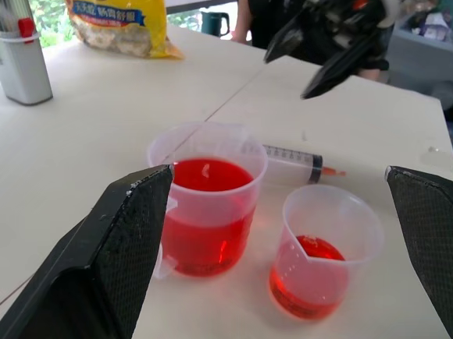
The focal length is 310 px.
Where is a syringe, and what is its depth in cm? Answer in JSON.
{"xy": [292, 167], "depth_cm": 37.1}
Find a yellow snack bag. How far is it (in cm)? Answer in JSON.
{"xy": [117, 11], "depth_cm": 53.6}
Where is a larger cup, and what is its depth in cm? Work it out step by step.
Location: (332, 235)
Edge pixels: (276, 299), (355, 196)
Apparent size = √((355 - 276)² + (299 - 196)²) = 130 px
Physical size ≈ 10.6 cm
Distance from the camera = focal length · physical size / apparent size = 310 · 10.6 / 130 = 25.3 cm
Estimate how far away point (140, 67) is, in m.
0.58
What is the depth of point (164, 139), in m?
0.25
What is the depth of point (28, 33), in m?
0.39
